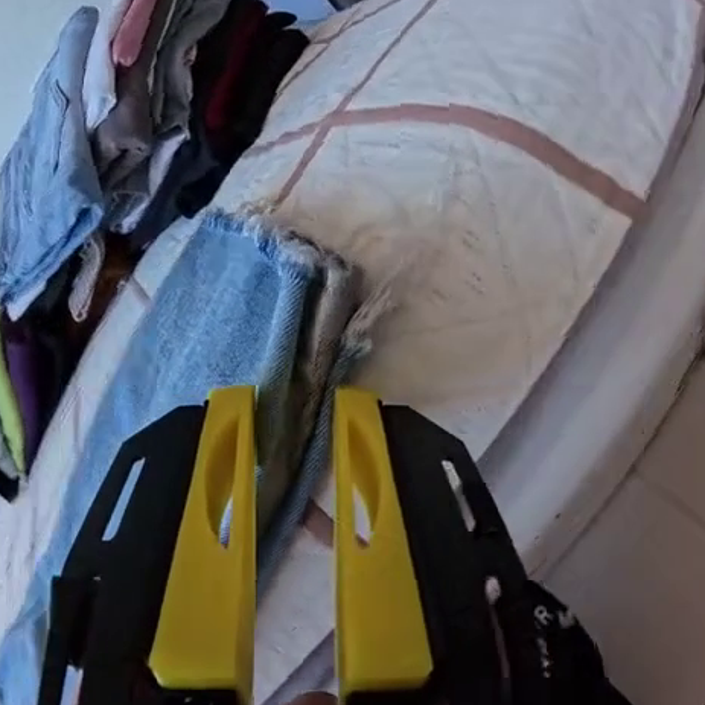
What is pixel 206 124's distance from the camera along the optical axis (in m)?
0.365

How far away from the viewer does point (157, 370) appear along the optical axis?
21.4 cm

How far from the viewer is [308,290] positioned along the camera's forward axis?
140 millimetres

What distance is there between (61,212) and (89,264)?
0.171 m

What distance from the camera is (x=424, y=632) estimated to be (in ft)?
0.192

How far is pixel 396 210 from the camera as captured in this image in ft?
0.624

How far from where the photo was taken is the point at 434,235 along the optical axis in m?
0.175

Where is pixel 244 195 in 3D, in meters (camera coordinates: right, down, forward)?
(-0.081, -0.126, 0.326)

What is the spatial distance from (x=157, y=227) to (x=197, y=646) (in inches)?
20.42

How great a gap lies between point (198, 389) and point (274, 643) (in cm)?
12.3

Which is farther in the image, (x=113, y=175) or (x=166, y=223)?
(x=166, y=223)

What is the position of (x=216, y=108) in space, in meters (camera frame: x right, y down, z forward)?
(-0.119, -0.237, 0.369)

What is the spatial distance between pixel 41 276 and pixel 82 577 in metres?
0.525

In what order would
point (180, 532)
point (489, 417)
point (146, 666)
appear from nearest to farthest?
point (146, 666) → point (180, 532) → point (489, 417)

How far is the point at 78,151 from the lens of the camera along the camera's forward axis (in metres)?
0.339

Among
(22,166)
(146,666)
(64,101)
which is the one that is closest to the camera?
(146,666)

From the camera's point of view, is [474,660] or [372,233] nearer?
[474,660]

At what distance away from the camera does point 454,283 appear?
0.164 meters

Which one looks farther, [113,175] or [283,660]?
[113,175]

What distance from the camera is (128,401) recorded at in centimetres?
22.7

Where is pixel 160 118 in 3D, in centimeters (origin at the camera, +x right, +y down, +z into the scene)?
(-16.7, -22.6, 35.0)

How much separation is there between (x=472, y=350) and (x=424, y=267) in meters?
0.042

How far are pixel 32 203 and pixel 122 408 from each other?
0.356 meters
